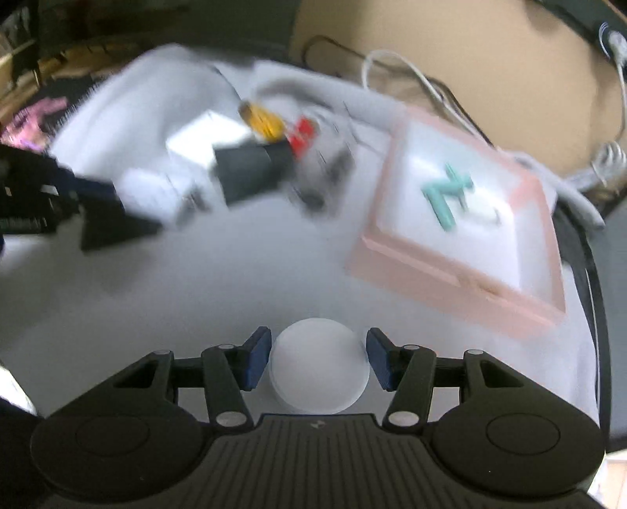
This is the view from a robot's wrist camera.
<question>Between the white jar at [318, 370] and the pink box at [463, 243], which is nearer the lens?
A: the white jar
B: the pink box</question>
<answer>A</answer>
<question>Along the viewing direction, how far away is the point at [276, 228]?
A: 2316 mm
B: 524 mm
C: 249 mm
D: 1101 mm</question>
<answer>C</answer>
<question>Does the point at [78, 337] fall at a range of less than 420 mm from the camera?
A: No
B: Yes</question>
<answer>B</answer>
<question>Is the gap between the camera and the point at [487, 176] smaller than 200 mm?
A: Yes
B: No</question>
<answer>B</answer>
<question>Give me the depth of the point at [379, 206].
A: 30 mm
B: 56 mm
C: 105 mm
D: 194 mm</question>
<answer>D</answer>
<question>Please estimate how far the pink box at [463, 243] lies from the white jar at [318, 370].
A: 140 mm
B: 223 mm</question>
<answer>B</answer>
